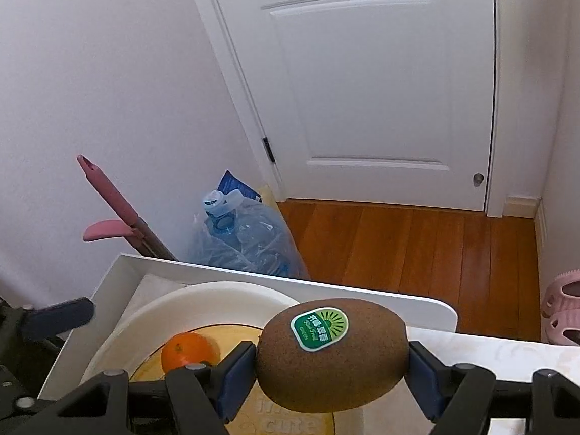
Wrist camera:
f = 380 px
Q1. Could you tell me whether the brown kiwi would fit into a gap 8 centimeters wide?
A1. Yes.

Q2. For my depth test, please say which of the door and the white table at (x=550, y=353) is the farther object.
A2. door

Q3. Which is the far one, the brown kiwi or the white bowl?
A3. white bowl

